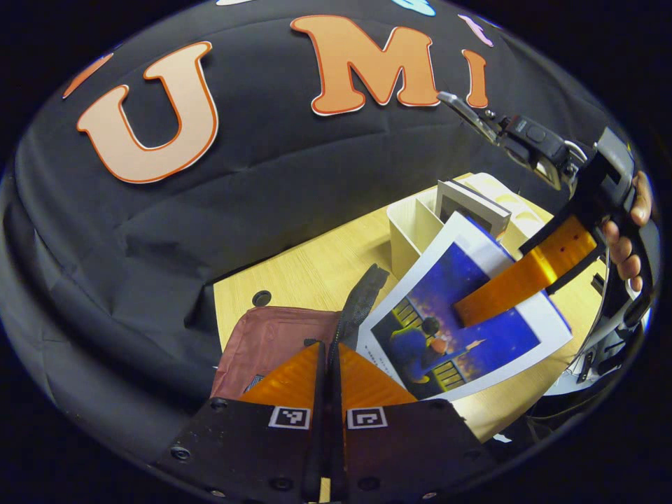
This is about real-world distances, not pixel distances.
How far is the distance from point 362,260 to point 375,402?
1.729 ft

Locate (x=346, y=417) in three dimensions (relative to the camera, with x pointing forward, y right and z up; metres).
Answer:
(0.062, 0.005, -0.070)

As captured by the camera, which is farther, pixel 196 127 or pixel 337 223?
pixel 337 223

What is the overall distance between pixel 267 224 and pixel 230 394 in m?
0.44

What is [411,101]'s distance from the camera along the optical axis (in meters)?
0.41

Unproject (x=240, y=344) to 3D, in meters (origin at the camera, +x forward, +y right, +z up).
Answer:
(0.352, -0.174, -0.192)

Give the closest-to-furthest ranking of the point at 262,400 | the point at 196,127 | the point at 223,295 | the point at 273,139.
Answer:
1. the point at 262,400
2. the point at 196,127
3. the point at 273,139
4. the point at 223,295

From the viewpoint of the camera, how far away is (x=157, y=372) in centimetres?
35.0

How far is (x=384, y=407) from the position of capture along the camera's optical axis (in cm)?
6.4

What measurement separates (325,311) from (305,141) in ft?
1.28

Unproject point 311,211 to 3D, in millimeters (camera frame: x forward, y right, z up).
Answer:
(578, -63, 123)

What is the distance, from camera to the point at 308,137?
1.325 feet

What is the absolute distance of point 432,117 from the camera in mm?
479

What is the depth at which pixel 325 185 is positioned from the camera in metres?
0.53

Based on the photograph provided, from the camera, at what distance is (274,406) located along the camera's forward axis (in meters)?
0.06

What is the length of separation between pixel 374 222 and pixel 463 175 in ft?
1.56

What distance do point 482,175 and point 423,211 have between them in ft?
0.86

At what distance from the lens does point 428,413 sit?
5.7 cm

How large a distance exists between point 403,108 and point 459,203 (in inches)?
11.95

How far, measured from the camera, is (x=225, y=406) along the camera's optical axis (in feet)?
0.19

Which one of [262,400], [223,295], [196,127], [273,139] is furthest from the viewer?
[223,295]

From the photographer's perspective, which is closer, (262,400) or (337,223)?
(262,400)

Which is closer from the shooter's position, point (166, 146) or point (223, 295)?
point (166, 146)
